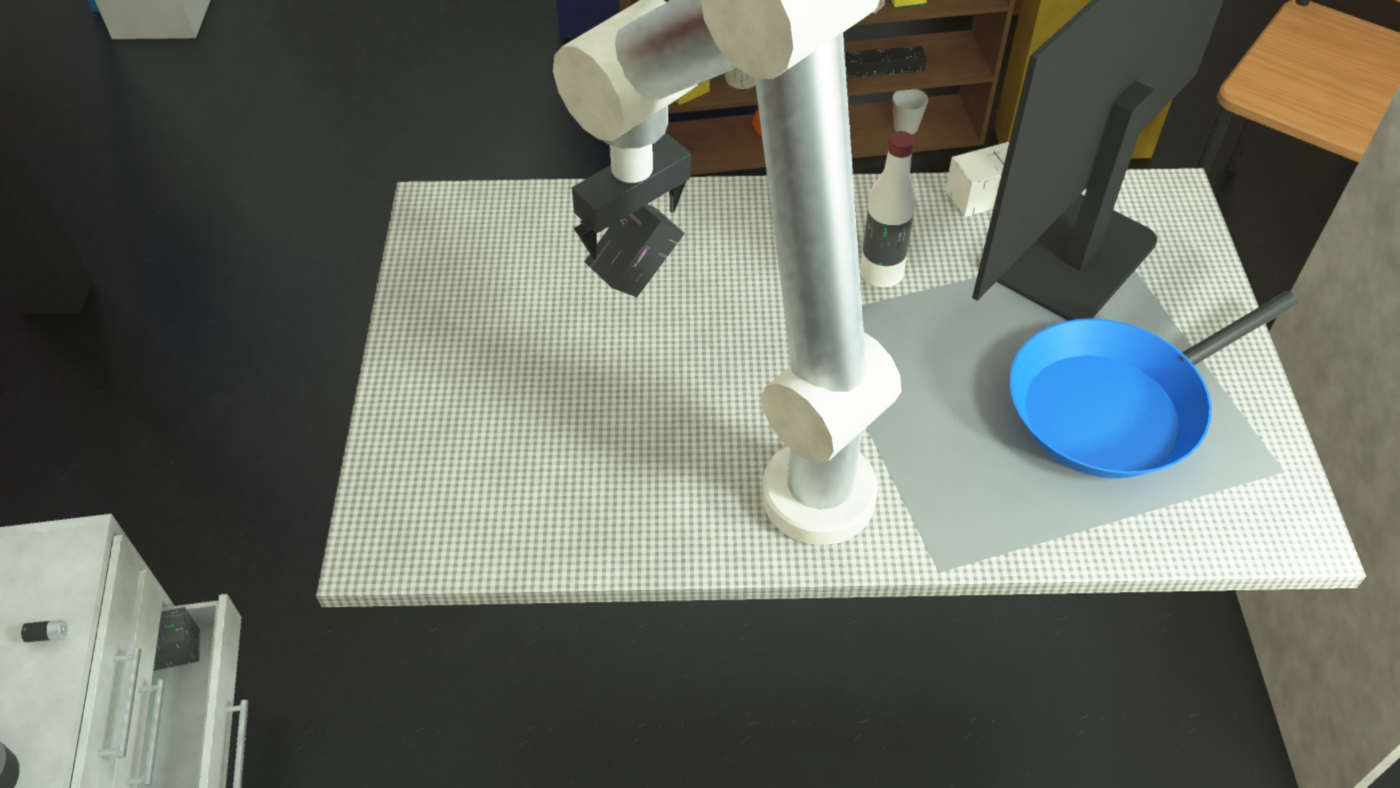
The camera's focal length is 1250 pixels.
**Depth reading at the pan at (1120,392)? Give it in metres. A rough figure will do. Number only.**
1.6

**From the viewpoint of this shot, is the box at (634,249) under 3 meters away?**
yes

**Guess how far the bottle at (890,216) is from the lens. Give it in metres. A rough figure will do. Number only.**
1.6

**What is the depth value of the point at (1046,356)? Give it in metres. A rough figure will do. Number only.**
1.6

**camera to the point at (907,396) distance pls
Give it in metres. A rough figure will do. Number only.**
1.6

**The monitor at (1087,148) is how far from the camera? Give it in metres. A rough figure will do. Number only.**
1.5

